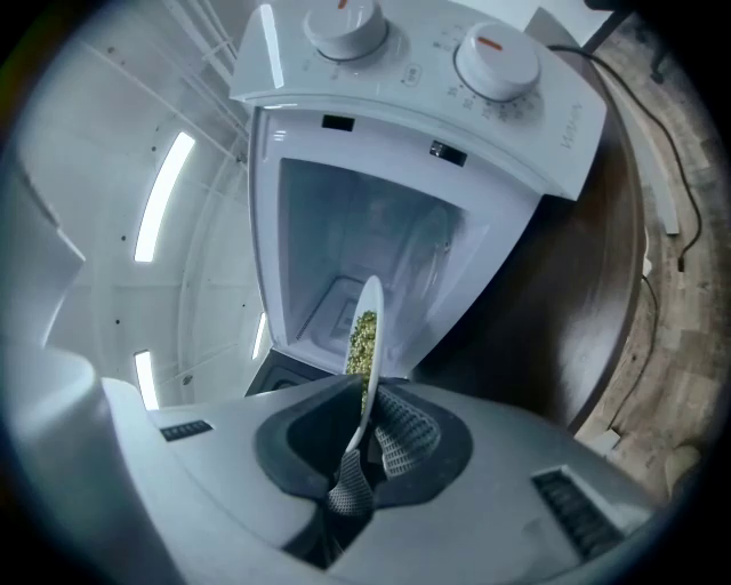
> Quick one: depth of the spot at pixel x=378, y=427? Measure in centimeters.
~9.5 centimeters
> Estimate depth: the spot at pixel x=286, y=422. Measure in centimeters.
~5.1 centimeters
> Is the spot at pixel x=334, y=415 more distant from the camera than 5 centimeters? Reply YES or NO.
YES
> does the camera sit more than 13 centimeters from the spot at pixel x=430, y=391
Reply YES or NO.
NO
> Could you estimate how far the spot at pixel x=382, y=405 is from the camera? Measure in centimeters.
~9.2 centimeters
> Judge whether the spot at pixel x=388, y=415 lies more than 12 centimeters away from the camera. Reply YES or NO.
NO
